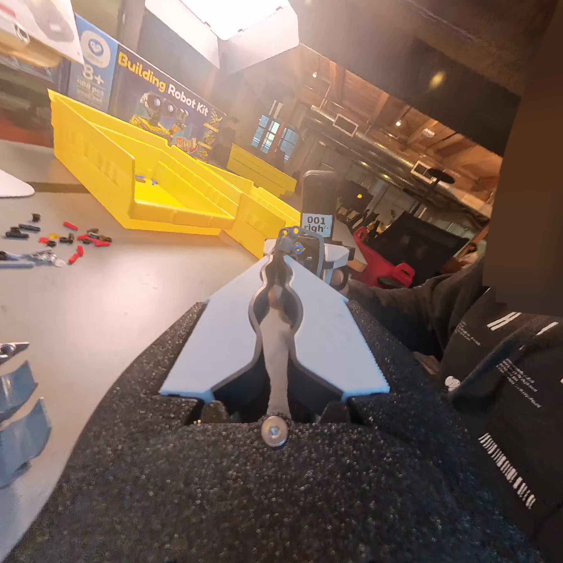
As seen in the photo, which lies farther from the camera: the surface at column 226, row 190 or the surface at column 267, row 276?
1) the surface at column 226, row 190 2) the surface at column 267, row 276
1
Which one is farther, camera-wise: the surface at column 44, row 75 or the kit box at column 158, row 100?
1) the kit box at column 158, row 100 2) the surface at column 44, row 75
1
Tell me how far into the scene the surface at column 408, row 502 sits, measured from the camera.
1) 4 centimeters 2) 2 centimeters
1
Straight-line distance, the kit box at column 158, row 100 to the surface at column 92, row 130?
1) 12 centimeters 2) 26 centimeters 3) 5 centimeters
2
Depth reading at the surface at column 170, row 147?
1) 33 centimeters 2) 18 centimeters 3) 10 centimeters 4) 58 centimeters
4
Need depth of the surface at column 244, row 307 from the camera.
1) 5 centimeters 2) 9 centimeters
2
